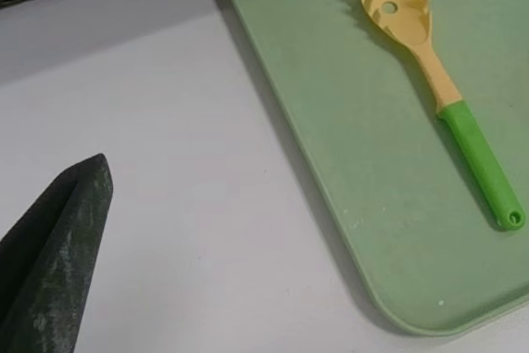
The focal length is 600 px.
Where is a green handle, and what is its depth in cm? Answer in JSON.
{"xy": [456, 116], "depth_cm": 32.5}
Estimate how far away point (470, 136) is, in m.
0.322
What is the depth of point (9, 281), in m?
0.086
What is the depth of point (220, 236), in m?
0.312
